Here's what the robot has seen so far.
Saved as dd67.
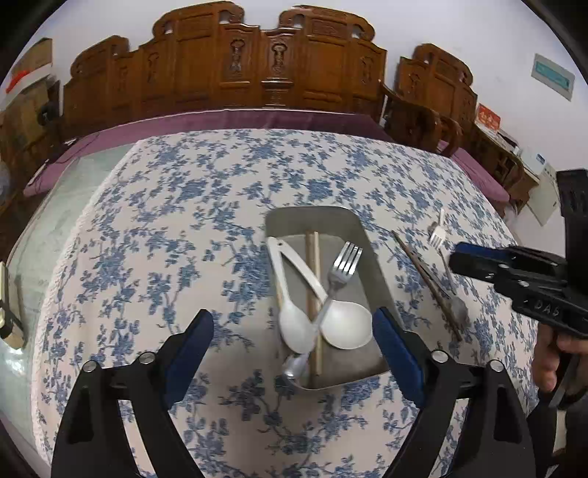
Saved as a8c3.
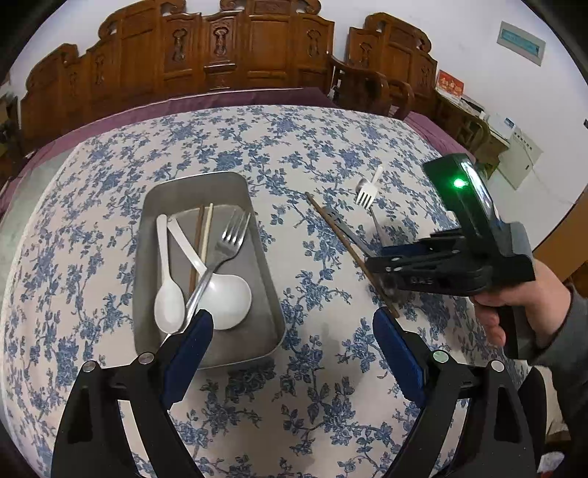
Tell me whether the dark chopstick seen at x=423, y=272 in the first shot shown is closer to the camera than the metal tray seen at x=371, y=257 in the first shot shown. No.
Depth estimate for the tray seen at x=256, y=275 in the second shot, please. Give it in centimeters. 23.8 centimeters.
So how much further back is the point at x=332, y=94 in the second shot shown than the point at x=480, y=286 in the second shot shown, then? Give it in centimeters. 84.3 centimeters.
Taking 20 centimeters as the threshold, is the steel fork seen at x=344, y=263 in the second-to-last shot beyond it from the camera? Yes.
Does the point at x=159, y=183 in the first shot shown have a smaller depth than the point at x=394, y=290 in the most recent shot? No.
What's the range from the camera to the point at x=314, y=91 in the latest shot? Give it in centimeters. 96.7 centimeters.
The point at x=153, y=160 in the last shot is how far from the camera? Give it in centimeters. 33.8 centimeters.
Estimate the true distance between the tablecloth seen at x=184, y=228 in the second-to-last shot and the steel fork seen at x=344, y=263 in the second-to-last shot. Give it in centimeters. 23.5 centimeters.
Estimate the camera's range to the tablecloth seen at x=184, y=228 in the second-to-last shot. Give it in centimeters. 31.0 centimeters.
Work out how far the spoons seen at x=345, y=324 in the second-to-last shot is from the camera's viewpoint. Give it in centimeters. 23.2 centimeters.
